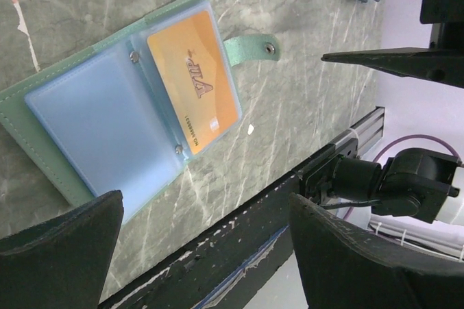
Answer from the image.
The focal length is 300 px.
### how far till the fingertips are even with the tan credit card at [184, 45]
9.9 cm

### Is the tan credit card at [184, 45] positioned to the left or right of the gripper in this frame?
left

